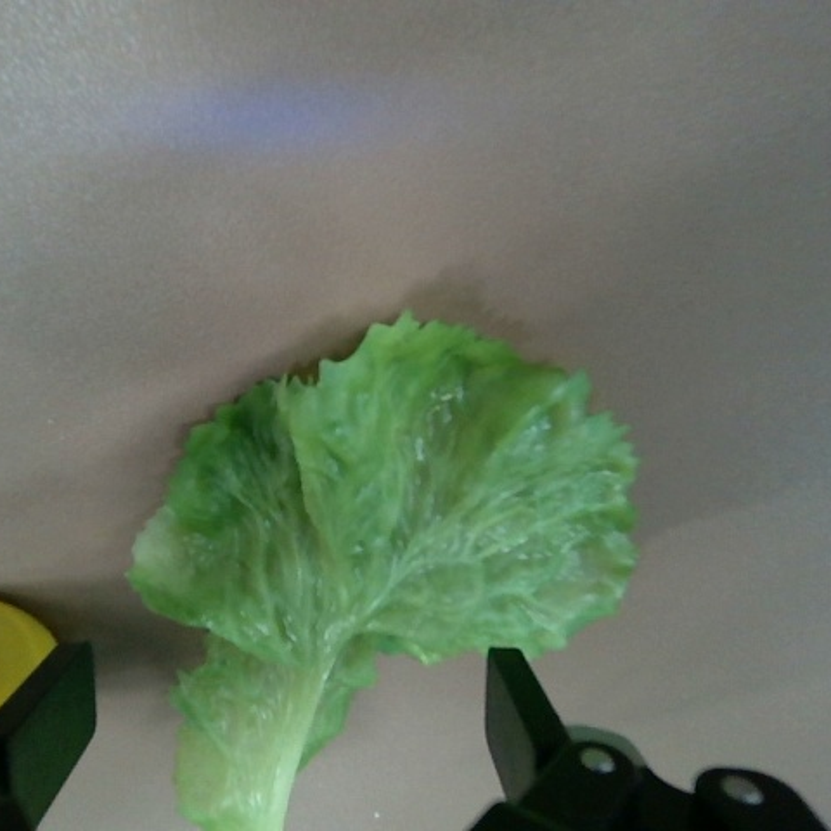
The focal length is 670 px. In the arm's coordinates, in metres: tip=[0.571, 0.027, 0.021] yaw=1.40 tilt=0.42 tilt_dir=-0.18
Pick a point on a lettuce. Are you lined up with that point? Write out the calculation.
Lettuce: pixel (418, 501)
Going straight down, the gripper lands at: (296, 660)
Gap right in the image ≈ 0.029 m
Gap up in the image ≈ 0.040 m
Image right, in the arm's axes = (cos(yaw), sin(yaw)) = (cos(1.40), sin(1.40)) = (0.170, 0.985)
Image up, in the arm's axes = (-sin(yaw), cos(yaw)) = (-0.985, 0.170)
Move = gap right × image right + gap up × image up = 0.029 × (0.170, 0.985) + 0.040 × (-0.985, 0.170) = (-0.034, 0.035) m
Target = tip + move = (0.571, 0.027) + (-0.034, 0.035) = (0.537, 0.062) m
Length of the move = √((-0.034)² + 0.035²) = 0.049 m
Lined up (within 0.02 m)? 0.049 ≥ 0.02, so no
